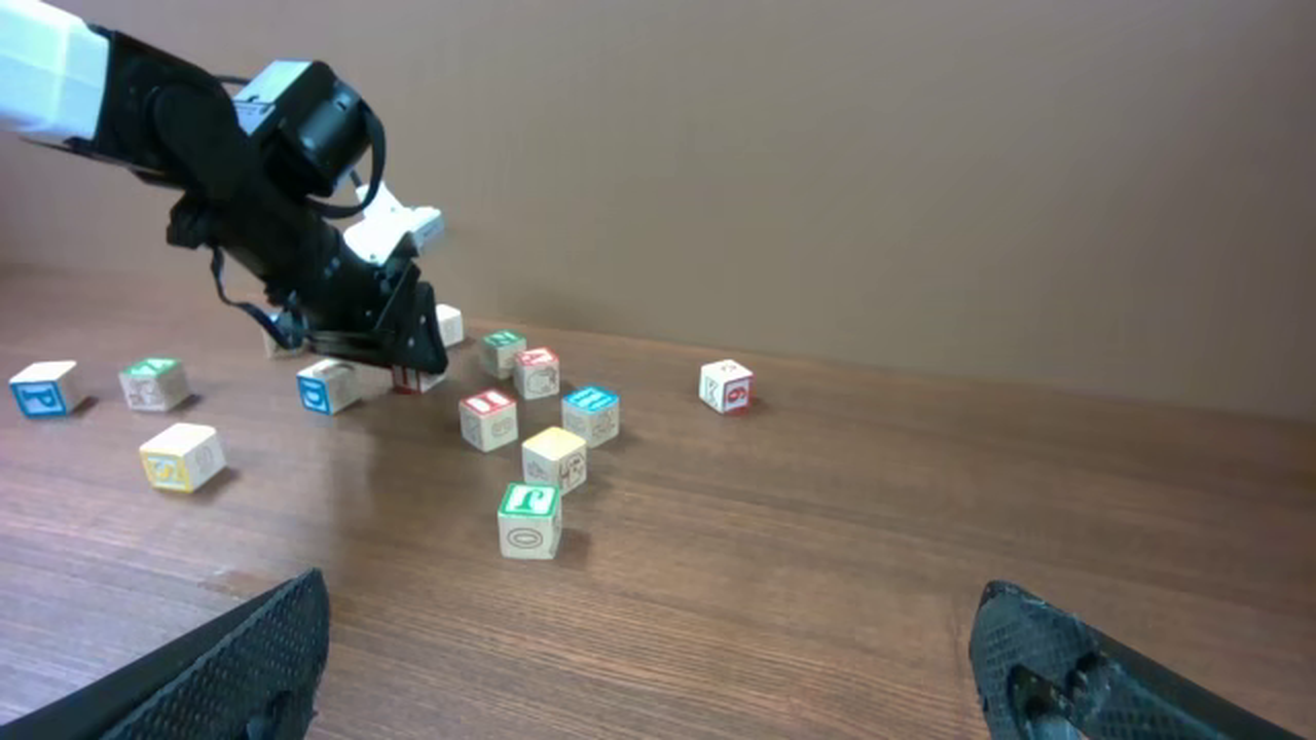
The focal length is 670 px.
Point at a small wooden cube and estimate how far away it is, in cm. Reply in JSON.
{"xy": [179, 453], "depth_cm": 40.0}
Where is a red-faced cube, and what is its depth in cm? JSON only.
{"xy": [724, 377], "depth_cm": 51.8}
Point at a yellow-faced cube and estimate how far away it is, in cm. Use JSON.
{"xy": [556, 449], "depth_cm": 41.6}
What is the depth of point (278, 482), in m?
0.421
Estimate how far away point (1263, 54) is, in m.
0.451
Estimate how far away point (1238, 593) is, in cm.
36.1
